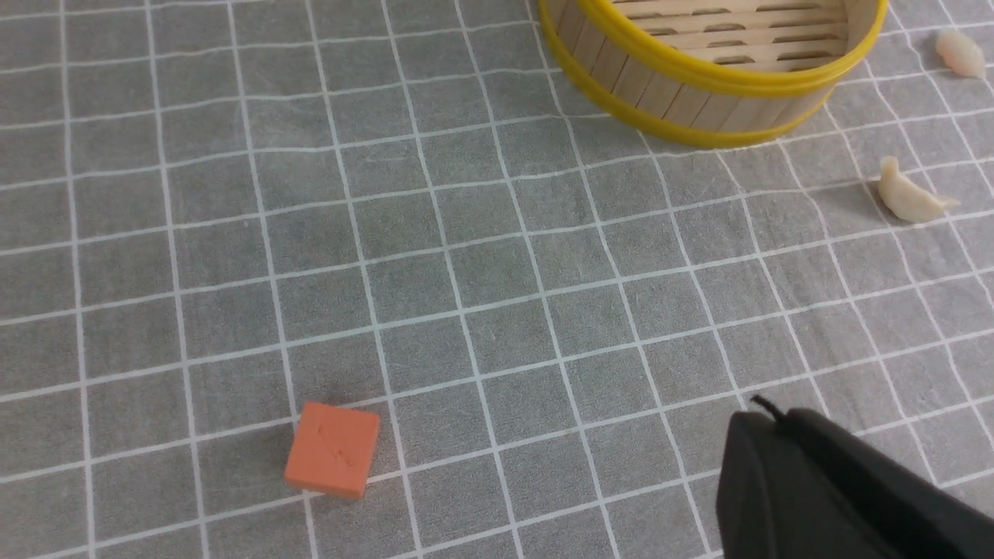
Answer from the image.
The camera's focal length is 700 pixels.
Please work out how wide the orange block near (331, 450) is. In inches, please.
Roughly 1.4 inches.
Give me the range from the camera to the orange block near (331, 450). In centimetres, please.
Roughly 31.8 centimetres.
